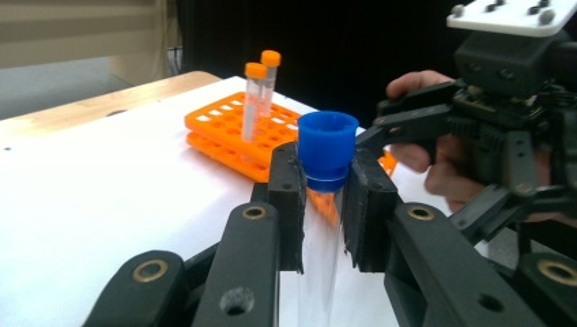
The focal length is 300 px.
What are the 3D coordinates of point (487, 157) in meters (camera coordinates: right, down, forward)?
(0.132, -0.004, 0.193)

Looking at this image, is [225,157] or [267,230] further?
[225,157]

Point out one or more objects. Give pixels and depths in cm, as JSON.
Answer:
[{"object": "cap", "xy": [328, 154], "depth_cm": 9.3}]

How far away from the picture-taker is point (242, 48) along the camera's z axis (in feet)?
4.490

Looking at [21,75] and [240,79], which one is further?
[21,75]

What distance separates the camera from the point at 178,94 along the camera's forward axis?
501mm

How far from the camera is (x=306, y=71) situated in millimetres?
1208

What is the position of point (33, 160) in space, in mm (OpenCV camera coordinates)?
(-274, -4, 315)

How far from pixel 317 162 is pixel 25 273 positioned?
254mm

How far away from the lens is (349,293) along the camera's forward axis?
25.7cm

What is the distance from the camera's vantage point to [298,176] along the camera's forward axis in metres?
0.090

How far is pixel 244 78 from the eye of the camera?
144.1 cm

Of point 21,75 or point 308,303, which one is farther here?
point 21,75

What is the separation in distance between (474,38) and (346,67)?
97.2cm

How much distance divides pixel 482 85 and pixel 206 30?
54.85 inches

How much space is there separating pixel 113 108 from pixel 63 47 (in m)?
1.226

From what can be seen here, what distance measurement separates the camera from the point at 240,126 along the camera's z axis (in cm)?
36.4

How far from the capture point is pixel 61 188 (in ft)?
0.953
